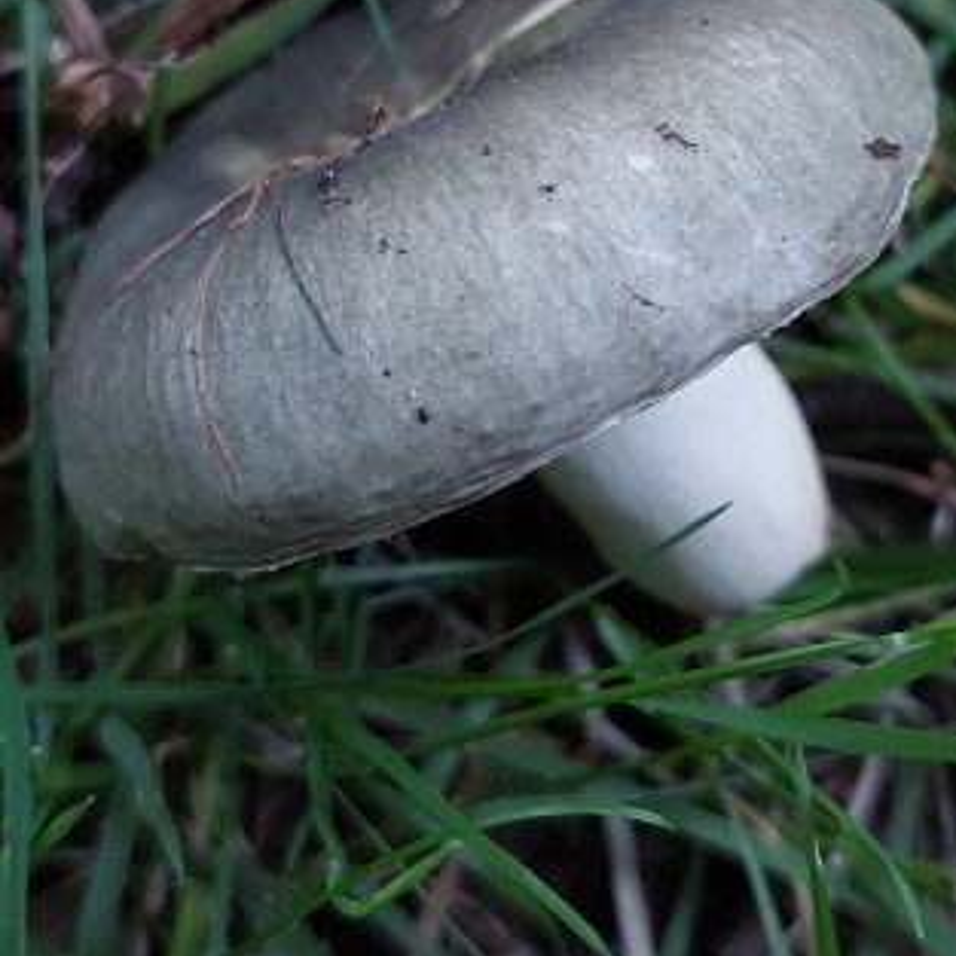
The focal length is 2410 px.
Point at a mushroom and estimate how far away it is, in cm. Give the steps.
Pixel: (478, 258)
Edges: (62, 441), (923, 62)
Span in the image = √((923 - 62)² + (441 - 62)²) = 941 px
Physical span ≈ 7.9 cm
Depth = focal length × physical span / span in the image = 2410 × 7.9 / 941 = 20.2 cm
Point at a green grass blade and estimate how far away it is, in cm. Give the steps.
Pixel: (142, 786)
Edges: (108, 716), (181, 881)
Span in the image = √((181 - 108)² + (881 - 716)²) = 180 px
Physical span ≈ 1.7 cm
Depth = focal length × physical span / span in the image = 2410 × 1.7 / 180 = 22.8 cm
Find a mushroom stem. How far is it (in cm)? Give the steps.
Pixel: (700, 478)
Edges: (581, 520), (817, 462)
Span in the image = √((817 - 581)² + (520 - 462)²) = 243 px
Physical span ≈ 2.4 cm
Depth = focal length × physical span / span in the image = 2410 × 2.4 / 243 = 23.8 cm
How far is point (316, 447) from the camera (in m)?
0.198
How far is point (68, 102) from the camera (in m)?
0.248
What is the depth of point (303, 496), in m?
0.199
